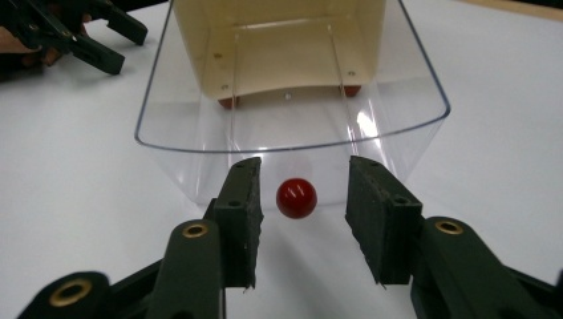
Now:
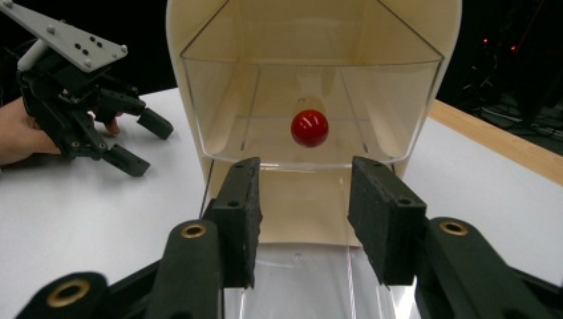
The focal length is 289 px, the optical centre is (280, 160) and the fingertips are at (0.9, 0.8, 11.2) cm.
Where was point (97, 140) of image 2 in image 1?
[59, 27]
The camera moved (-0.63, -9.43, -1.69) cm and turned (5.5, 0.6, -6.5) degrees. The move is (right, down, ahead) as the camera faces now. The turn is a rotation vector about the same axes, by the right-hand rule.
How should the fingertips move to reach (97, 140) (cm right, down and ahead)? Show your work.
In image 1: (59, 27)
Lens distortion: small
With the camera's turn undone = (59, 27) rotated by (-5.5, -0.6, 6.5) degrees = (78, 35)
Parallax in y = 35 − 140 = -105 px
Pixels from centre = 35 − 160 = -125 px
Depth = (focal length × move down − pixels from centre × move ahead) ÷ parallax = (289 × (-9.43) − (-125) × (-1.69)) ÷ (-105) = (-2725.27 − 211.25) ÷ (-105) = -2936.52 ÷ (-105) = 28.0 cm
Right of the camera ≈ -17.9 cm
Down from the camera ≈ -2.0 cm
Offset = (right, down, depth) − fingertips = (-17.9, -2.0, 28.0) − (0.9, 0.8, 11.2) = (-18.8, -2.8, 16.8) cm
If I closed now, would that point be between the fingertips? no
